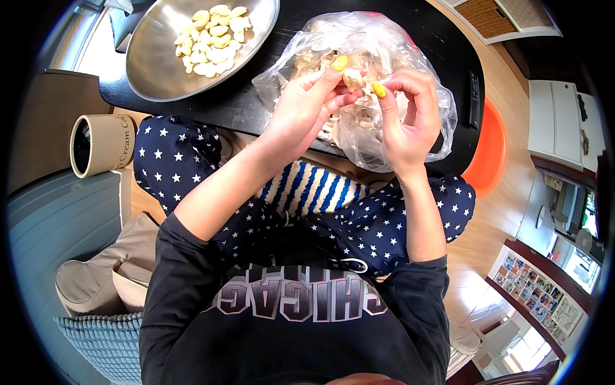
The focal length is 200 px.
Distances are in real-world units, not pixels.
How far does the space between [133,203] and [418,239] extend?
1.129 m

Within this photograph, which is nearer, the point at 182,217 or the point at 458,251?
the point at 182,217

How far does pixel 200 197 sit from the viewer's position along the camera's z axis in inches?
8.61

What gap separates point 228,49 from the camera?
23.3 cm

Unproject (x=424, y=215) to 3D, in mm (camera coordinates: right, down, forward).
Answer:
(157, 21, 236)

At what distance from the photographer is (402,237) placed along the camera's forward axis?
335 mm

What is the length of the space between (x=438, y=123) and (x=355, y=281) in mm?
215

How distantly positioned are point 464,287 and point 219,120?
2.296 meters

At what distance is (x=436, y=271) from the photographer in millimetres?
261

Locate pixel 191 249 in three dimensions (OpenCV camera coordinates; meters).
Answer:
(-0.165, 0.069, 0.233)

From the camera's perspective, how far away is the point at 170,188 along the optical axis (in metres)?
0.237

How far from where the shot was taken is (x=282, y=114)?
17.8cm

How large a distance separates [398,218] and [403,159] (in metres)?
0.199

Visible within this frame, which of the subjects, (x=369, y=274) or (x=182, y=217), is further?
(x=369, y=274)

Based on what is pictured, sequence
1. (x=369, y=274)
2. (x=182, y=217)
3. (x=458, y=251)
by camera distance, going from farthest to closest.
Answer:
(x=458, y=251) > (x=369, y=274) > (x=182, y=217)

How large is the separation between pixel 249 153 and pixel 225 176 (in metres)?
0.042

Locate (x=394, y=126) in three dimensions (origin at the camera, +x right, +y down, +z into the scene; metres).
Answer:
(0.081, -0.070, 0.167)

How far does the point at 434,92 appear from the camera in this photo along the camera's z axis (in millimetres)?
132

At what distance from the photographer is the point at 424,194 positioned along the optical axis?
0.219 m

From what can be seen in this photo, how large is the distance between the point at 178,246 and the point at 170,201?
0.257 ft

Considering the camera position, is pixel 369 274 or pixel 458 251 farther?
pixel 458 251

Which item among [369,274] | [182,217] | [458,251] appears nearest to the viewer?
[182,217]

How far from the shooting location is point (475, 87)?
28.7cm
